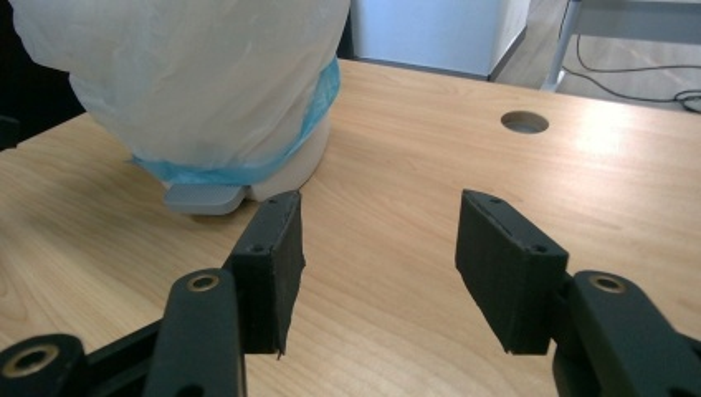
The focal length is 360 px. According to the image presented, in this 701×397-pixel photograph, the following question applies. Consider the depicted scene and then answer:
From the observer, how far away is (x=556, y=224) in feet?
0.937

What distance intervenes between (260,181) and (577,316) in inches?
10.73

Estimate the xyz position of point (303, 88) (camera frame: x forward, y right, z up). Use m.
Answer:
(0.276, -0.036, 0.084)

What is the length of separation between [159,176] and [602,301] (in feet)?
1.092

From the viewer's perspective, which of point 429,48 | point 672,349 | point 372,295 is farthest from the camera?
point 429,48

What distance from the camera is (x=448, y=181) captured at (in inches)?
13.17

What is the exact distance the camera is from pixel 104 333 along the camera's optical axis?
9.65 inches

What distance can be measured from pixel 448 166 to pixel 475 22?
1.529m

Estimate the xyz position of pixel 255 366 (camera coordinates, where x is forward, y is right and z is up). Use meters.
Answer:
(0.220, -0.058, -0.104)

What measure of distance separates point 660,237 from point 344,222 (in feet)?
0.789

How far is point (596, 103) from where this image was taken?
0.415m

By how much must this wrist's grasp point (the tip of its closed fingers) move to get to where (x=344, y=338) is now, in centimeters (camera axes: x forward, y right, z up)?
(11.7, -1.2, -8.3)

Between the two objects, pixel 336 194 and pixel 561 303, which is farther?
pixel 336 194

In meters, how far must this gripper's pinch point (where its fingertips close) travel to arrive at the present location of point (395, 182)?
0.231

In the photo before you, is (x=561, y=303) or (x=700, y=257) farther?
(x=700, y=257)

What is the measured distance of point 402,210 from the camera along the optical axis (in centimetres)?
31.0

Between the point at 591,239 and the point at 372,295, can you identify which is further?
the point at 591,239

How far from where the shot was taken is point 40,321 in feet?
0.839

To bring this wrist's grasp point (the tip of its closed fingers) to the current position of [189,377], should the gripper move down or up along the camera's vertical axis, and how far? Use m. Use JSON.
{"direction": "down", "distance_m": 0.018}

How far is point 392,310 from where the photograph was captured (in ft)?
0.792

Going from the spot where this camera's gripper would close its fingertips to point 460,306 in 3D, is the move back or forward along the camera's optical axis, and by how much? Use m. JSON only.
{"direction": "forward", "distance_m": 0.127}

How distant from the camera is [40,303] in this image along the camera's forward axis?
268 mm

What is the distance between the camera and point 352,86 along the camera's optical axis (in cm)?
50.0

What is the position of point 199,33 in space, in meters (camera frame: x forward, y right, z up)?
(0.201, -0.084, 0.092)

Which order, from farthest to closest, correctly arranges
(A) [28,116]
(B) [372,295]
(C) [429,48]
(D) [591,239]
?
(C) [429,48] → (A) [28,116] → (D) [591,239] → (B) [372,295]

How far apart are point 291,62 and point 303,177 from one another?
121 millimetres

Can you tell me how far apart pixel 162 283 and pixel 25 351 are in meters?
0.242
